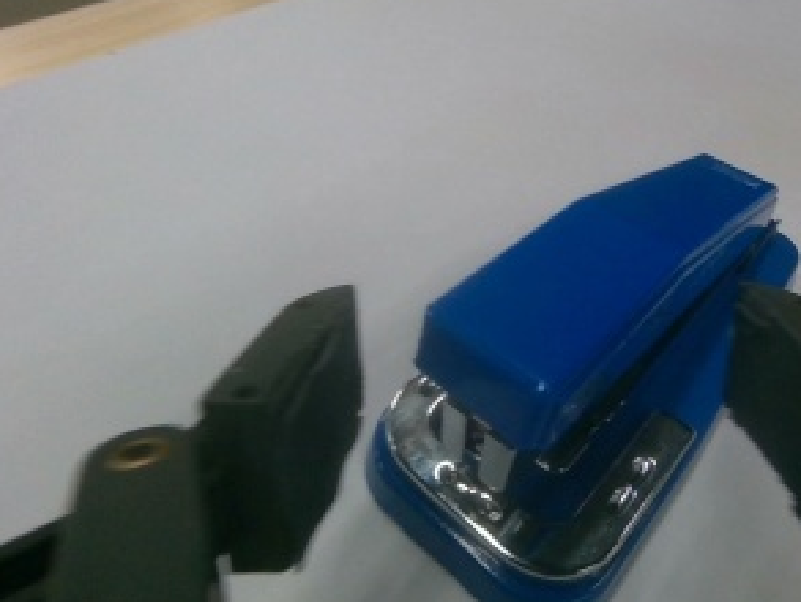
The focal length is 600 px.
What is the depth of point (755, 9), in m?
0.326
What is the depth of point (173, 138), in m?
0.205
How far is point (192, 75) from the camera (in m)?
0.233
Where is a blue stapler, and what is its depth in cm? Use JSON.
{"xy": [545, 428], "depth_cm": 8.4}
